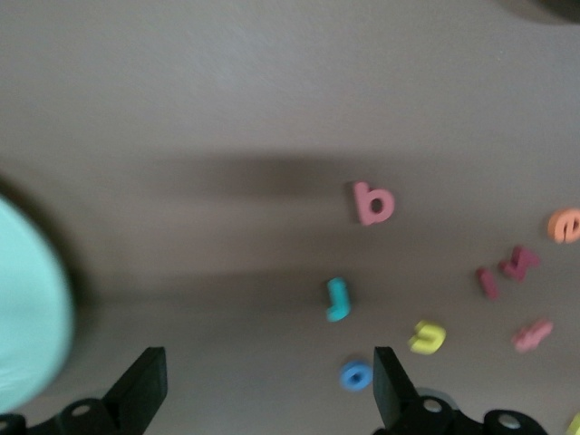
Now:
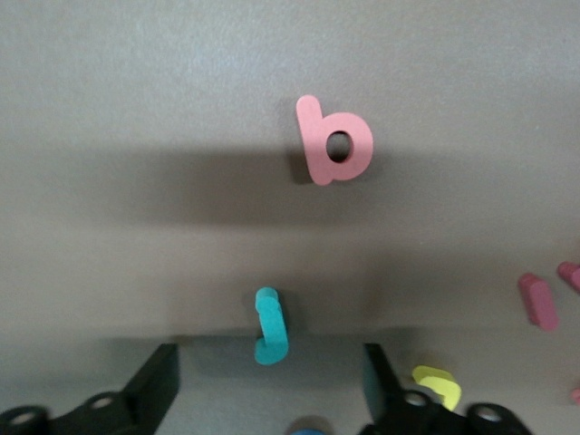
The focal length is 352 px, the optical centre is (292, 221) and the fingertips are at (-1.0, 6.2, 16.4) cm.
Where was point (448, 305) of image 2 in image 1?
[436, 285]
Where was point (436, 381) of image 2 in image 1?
[431, 327]
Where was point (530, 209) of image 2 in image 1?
[481, 231]
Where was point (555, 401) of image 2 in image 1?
[503, 343]
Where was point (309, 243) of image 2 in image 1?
[360, 252]
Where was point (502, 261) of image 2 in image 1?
[466, 260]
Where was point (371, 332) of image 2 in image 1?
[395, 301]
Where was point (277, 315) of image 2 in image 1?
[342, 293]
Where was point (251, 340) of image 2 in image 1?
[324, 307]
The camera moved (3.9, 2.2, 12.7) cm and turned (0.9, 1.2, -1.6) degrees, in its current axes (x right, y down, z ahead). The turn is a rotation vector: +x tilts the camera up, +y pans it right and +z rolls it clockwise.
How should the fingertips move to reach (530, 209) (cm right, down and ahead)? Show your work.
In image 1: (481, 231)
Lens distortion: small
Without the rotation = (481, 231) rotated by (-0.9, -1.2, 1.6) degrees = (471, 242)
Disparity in x = 471 - 530 = -59 px
Pixels from centre = 471 - 292 = 179 px
Depth = (focal length * move right - pixels from centre * move ahead) / disparity = (352 * 3.9 - 179 * 12.7) / (-59) = (1372.8 - 2273.3) / (-59) = -900.5 / (-59) = 15.3 cm
Right of the camera ~ 10.5 cm
Down from the camera ~ -0.5 cm
From the fingertips = (right, down, depth) - fingertips = (10.5, -0.5, 15.3) - (-1.0, 6.2, 16.4) = (11.5, -6.7, -1.1) cm
Would closing now pinch that exact spot? no
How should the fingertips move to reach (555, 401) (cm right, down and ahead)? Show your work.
In image 1: (503, 343)
Lens distortion: small
Without the rotation = (503, 343) rotated by (-0.9, -1.2, 1.6) degrees = (491, 353)
Disparity in x = 491 - 555 = -64 px
Pixels from centre = 491 - 292 = 199 px
Depth = (focal length * move right - pixels from centre * move ahead) / disparity = (352 * 3.9 - 199 * 12.7) / (-64) = (1372.8 - 2527.3) / (-64) = -1154.5 / (-64) = 18.0 cm
Right of the camera ~ 13.5 cm
Down from the camera ~ 9.3 cm
From the fingertips = (right, down, depth) - fingertips = (13.5, 9.3, 18.0) - (-1.0, 6.2, 16.4) = (14.5, 3.1, 1.6) cm
Would closing now pinch that exact spot? no
